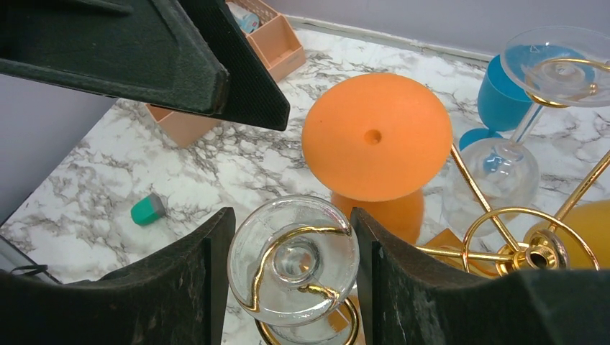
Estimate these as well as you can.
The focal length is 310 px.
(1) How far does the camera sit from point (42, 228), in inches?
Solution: 23.6 inches
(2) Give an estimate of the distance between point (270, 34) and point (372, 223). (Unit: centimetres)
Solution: 62.5 centimetres
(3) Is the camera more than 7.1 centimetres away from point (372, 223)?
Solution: yes
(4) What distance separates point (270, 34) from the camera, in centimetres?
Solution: 65.1 centimetres
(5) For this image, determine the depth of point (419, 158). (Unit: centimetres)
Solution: 14.8 centimetres
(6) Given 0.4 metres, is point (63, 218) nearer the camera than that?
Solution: no
